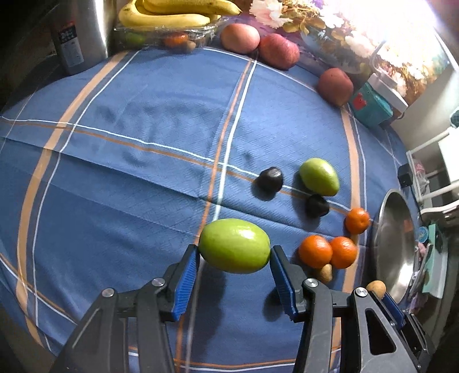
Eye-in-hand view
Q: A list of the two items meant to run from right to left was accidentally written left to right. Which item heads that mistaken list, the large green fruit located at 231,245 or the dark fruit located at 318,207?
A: the large green fruit
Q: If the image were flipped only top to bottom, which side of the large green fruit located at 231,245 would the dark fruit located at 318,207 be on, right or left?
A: right
